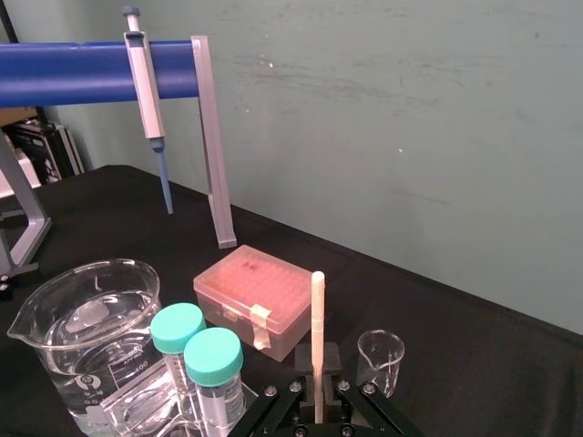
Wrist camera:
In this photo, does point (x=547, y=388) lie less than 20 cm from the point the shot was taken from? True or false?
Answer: False.
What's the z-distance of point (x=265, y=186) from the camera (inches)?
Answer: It's roughly 38.2 in from the lens.
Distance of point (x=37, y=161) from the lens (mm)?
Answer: Close to 1551 mm.
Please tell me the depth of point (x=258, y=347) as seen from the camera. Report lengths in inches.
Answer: Approximately 13.7 in.
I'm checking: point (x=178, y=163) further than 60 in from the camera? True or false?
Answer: False.
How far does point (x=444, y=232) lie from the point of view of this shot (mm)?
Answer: It's about 720 mm away.
